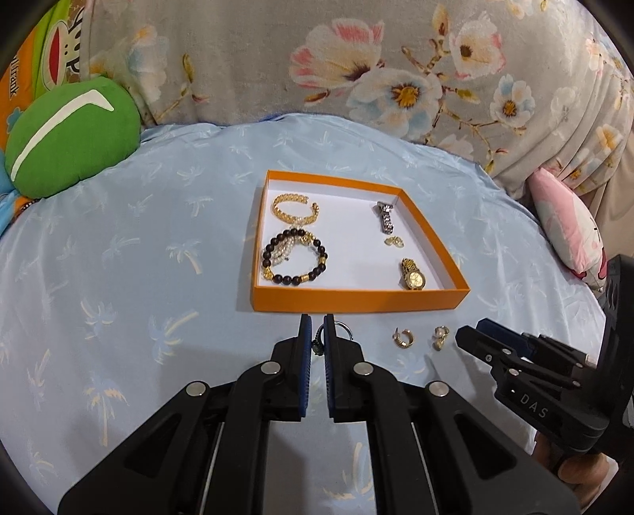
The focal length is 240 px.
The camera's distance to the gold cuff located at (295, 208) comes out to 30.9cm.
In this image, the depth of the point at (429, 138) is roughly 52.9cm.
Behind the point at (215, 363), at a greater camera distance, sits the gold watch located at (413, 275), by 8.8cm.
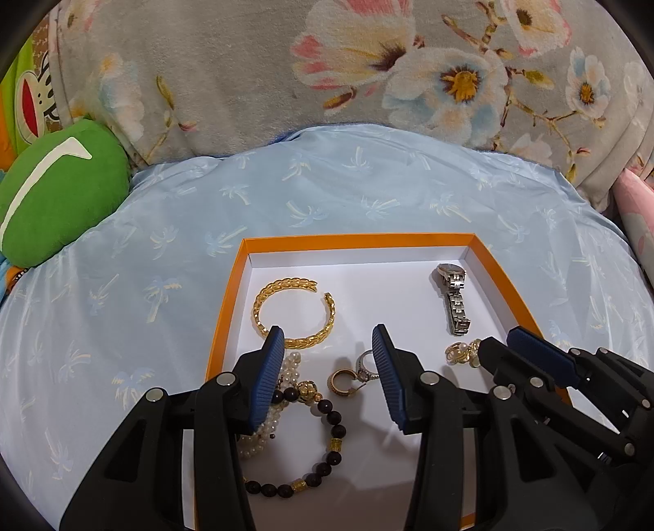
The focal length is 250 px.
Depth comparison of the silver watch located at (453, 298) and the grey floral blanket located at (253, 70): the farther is the grey floral blanket.
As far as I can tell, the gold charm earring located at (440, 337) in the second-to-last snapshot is 20.1cm from the camera.
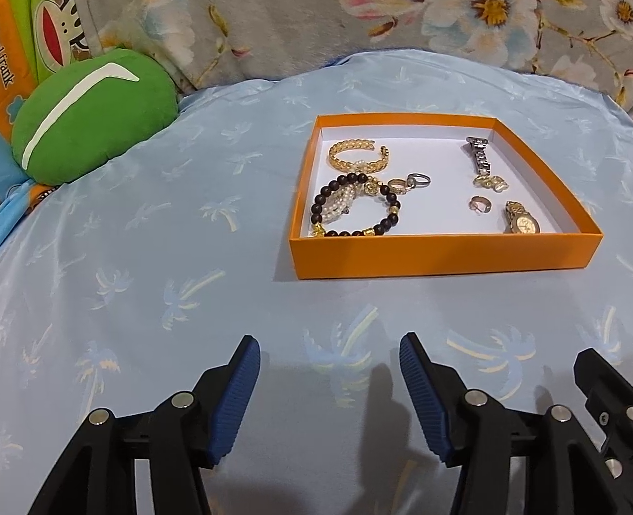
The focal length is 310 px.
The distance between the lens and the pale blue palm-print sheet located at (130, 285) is 19.7cm.
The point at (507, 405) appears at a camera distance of 11.0cm.
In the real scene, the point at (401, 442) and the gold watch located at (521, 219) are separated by 16.8cm, point to point.
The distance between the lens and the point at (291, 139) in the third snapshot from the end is 43.8cm.
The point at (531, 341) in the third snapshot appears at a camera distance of 13.0cm.
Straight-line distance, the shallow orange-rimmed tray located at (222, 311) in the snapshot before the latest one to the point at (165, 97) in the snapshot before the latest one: 39.7cm.
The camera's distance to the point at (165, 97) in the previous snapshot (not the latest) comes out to 28.4cm.
